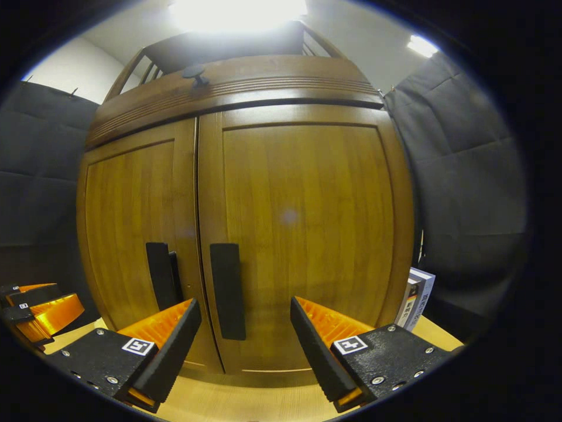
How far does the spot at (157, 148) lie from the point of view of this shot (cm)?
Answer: 21.4cm from the camera.
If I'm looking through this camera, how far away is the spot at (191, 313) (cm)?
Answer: Roughly 11.2cm.
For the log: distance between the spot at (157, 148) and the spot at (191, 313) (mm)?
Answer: They're about 247mm apart.
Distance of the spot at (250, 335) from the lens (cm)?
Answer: Looks like 20.2cm.
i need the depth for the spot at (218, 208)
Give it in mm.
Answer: Maybe 207mm.
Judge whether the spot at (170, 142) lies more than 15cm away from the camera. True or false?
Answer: True
